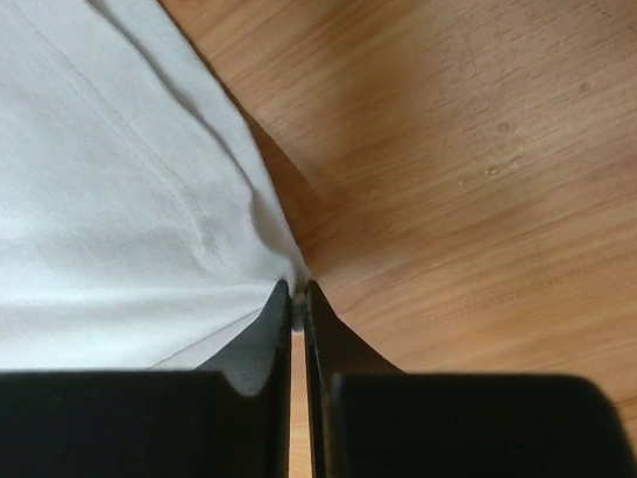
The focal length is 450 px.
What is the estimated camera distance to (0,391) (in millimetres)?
32

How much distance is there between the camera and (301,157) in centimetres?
13.6

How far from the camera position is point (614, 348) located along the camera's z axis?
0.156 m

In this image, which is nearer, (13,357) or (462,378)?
(462,378)

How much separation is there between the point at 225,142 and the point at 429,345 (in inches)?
3.99

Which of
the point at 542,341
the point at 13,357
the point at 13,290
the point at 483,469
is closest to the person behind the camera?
the point at 483,469

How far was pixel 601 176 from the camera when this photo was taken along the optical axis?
0.417 ft

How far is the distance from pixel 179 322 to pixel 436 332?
0.324ft

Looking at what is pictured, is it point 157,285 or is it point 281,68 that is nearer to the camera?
point 281,68

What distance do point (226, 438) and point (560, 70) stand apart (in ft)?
0.389

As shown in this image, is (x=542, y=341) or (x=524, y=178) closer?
(x=524, y=178)

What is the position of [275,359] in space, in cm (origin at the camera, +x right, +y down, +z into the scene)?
(-0.8, 2.3, 8.5)

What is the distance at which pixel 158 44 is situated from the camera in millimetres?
123

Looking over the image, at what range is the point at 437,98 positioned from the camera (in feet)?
0.401

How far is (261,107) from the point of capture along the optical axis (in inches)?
5.10

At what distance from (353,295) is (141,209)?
0.259ft

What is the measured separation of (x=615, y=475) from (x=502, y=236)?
11.8 centimetres

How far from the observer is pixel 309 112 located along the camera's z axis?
0.422 feet

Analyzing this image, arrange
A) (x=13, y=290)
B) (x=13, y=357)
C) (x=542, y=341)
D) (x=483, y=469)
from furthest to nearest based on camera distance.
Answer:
(x=13, y=357), (x=13, y=290), (x=542, y=341), (x=483, y=469)

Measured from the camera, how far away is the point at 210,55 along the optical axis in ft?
0.406

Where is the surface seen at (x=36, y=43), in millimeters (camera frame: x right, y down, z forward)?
(-82, -57, 127)

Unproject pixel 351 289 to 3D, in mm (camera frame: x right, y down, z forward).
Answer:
(11, 18, 158)

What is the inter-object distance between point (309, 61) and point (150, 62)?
0.045 metres
